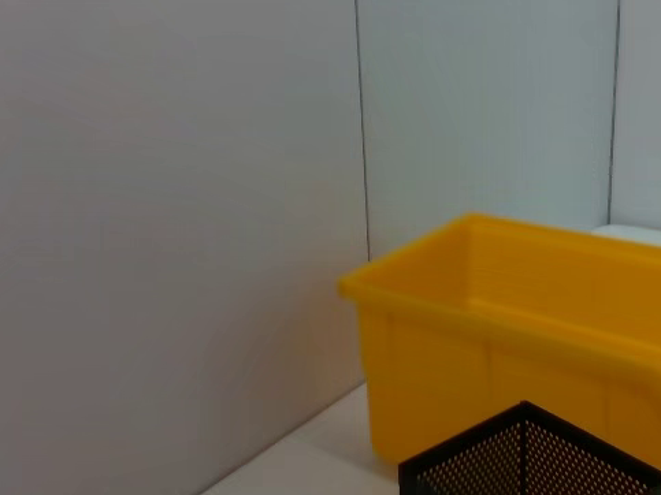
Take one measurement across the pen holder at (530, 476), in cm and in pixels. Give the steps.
True size ~ 9.2 cm
Edges: (400, 466), (650, 466)
Size in pixels = 650 - 400 = 250 px
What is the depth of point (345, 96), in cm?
53.3
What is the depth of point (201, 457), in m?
0.486
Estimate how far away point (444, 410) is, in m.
0.454
